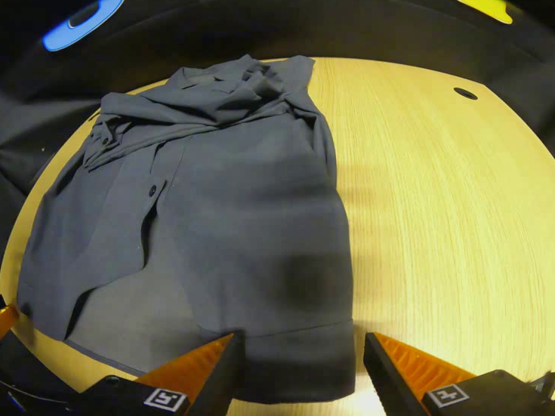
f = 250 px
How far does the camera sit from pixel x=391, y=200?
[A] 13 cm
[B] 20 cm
B

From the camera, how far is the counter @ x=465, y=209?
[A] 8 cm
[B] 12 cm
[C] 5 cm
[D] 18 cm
D

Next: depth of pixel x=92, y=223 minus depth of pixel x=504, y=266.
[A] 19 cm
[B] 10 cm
B

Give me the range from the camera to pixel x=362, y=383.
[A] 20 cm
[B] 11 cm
B

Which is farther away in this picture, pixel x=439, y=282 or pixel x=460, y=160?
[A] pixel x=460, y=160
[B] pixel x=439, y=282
A

